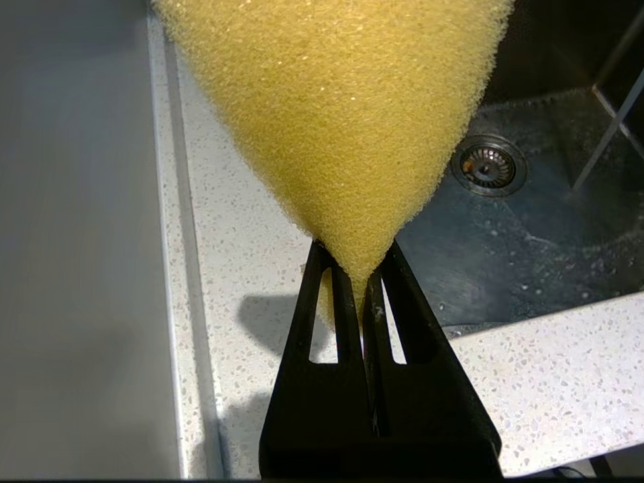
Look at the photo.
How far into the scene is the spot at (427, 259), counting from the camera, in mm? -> 597 mm, roughly.
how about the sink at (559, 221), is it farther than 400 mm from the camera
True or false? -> true
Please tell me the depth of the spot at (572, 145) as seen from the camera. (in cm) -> 68.8 cm, roughly.
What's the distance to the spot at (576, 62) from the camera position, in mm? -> It's about 697 mm away.
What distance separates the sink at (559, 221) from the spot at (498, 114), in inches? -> Somewhere around 8.5 in.
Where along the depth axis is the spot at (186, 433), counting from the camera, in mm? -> Depth: 263 mm.
